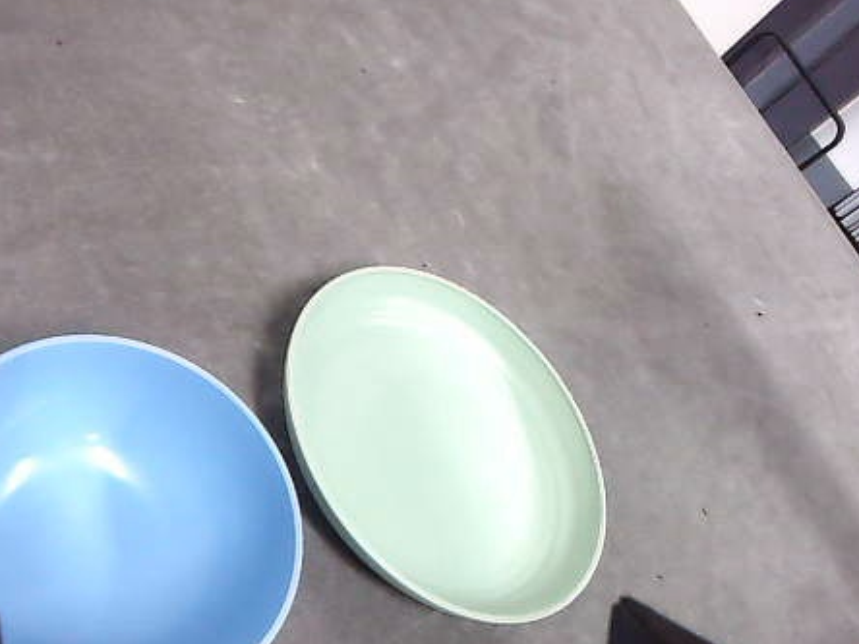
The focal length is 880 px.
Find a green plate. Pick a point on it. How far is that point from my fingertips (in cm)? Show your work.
Where the fingertips would meet: at (315, 627), depth: about 12.3 cm
Green plate: at (445, 453), depth: about 46.4 cm
Forward = object depth - fingertip depth = 46.4 - 12.3 = 34.1 cm
Right of the fingertips: about 7.2 cm
Down from the fingertips: about -1.0 cm
Distance = sqrt(forward^2 + right^2 + down^2) = sqrt(34.1^2 + 7.2^2 + (-1.0)^2) = 34.9 cm
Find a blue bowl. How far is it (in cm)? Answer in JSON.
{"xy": [103, 497], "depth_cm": 35.2}
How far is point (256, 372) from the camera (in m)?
0.43
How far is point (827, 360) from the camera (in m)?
0.76
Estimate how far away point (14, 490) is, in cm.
33.1
